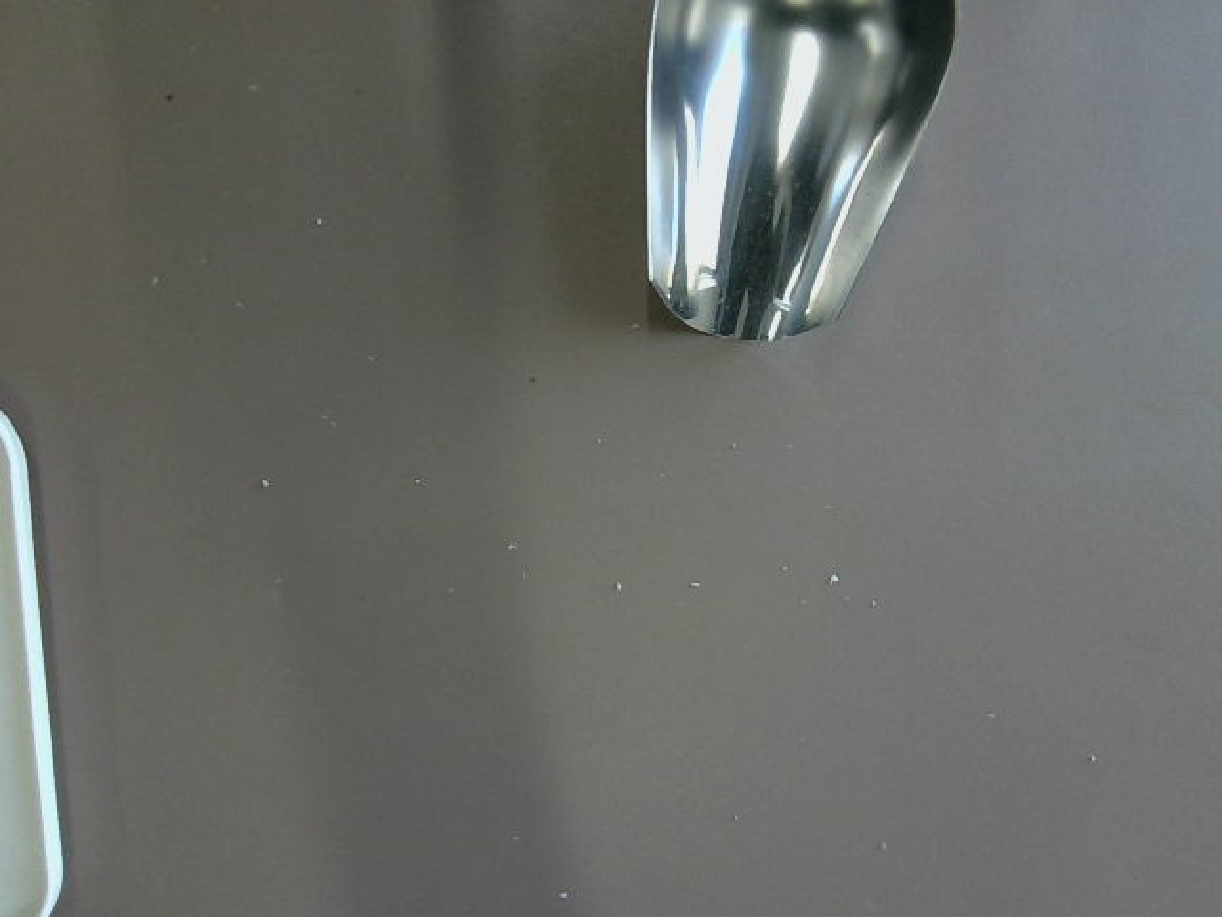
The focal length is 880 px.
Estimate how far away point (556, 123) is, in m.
0.324
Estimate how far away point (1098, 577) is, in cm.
33.6
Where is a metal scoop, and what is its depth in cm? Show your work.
Position in the image: (793, 155)
Opposite edges: (648, 170), (907, 170)
Span in pixels = 907 - 648 = 259 px
Physical span ~ 9.1 cm
Distance = focal length * physical span / span in pixels = 880 * 9.1 / 259 = 30.9 cm
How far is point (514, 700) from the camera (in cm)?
33.9
